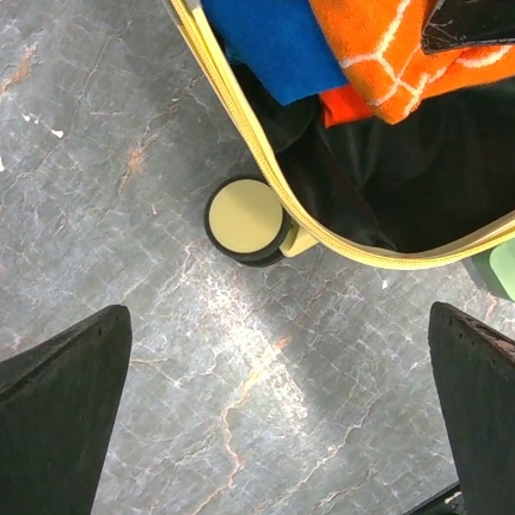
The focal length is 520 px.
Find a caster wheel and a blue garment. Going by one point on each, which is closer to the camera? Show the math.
Caster wheel: pixel (245, 215), depth ≈ 31.8 cm
Blue garment: pixel (256, 6), depth ≈ 28.6 cm
Comparison: 28.6 < 31.8
Closer: blue garment
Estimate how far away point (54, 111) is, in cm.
36.2
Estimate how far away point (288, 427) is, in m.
0.386
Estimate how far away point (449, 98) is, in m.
0.352
